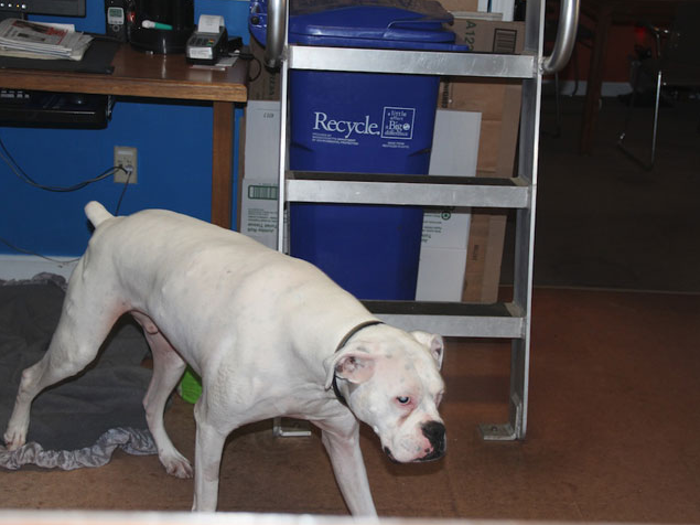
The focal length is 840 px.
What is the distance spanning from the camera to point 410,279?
2.81 m

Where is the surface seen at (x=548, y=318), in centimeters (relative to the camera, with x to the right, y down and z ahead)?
(79, 22, 333)

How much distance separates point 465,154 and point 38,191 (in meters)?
1.62

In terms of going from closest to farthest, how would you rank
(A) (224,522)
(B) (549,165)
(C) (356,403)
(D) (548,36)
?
1. (A) (224,522)
2. (C) (356,403)
3. (B) (549,165)
4. (D) (548,36)

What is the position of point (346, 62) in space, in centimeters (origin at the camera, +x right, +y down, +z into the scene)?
(-1, -54, 226)

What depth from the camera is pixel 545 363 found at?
2.97 meters

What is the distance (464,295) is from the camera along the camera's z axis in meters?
3.30

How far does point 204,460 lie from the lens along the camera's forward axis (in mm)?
1750

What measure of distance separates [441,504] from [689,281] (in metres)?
2.12

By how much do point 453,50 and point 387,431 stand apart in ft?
4.41

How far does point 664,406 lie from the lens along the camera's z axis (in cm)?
272

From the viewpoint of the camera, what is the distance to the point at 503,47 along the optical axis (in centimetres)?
303

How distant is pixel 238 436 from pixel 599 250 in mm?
2302

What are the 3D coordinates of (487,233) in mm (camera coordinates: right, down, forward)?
(531, -113, 3231)

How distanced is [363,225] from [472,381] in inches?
26.0

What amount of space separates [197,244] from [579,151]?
14.5 ft

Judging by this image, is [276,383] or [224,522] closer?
[224,522]

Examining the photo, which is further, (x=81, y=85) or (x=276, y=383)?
(x=81, y=85)

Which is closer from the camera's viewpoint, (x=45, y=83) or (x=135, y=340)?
(x=45, y=83)

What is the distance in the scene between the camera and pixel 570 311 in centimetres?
340

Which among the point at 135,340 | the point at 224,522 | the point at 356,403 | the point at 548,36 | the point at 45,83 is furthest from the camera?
the point at 548,36

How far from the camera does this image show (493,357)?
302cm

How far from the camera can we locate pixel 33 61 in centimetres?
240
